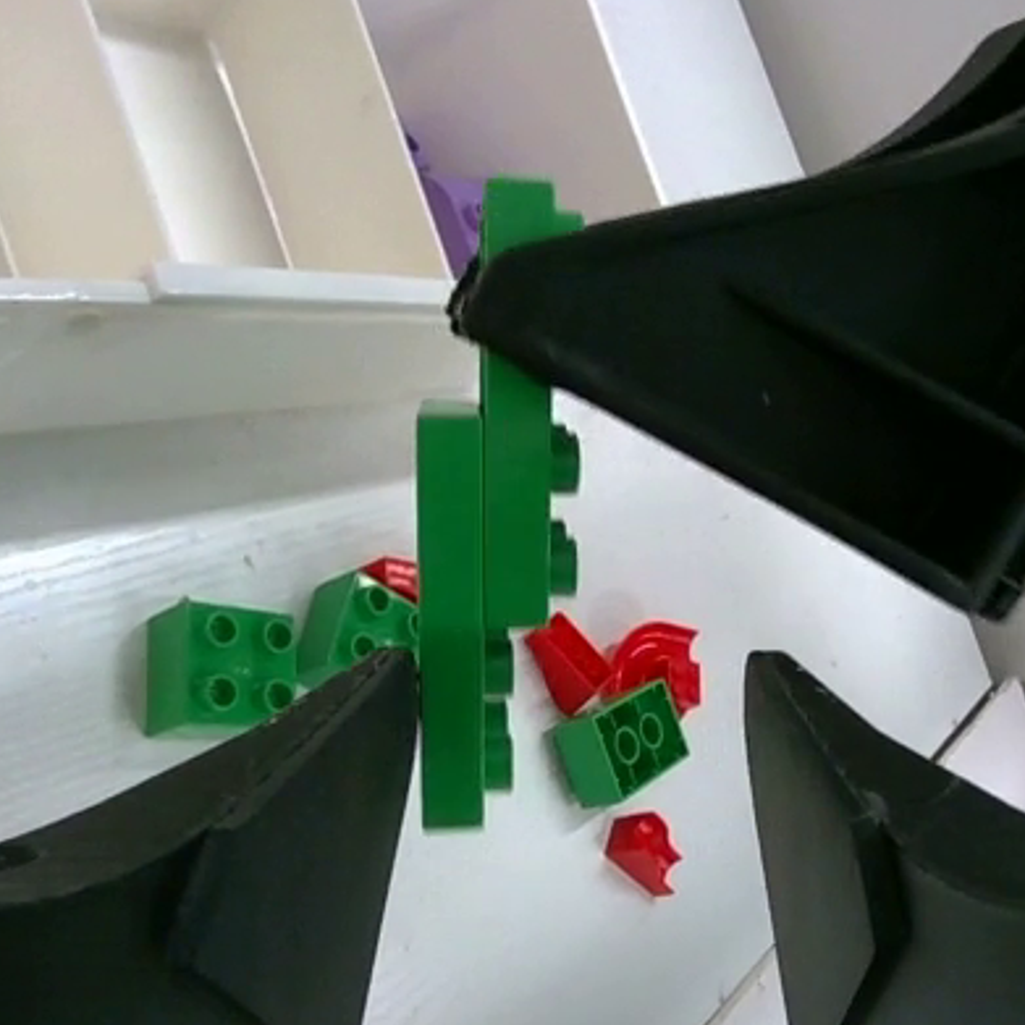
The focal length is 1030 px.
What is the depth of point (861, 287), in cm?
14.2
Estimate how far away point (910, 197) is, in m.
0.14
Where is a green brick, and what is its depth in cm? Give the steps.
Pixel: (619, 748)
Edge pixels: (606, 710), (642, 788)
Apparent span = sqrt((642 - 606)^2 + (788 - 710)^2) = 86 px
True span: about 3.2 cm
Depth = focal length * true span / apparent span = 1030 * 3.2 / 86 = 38.3 cm
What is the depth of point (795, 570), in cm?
54.6
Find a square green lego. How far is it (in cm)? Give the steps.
Pixel: (218, 661)
Edge pixels: (148, 668), (294, 668)
Apparent span = 294 - 148 = 146 px
True span: about 3.5 cm
Depth = focal length * true span / apparent span = 1030 * 3.5 / 146 = 24.7 cm
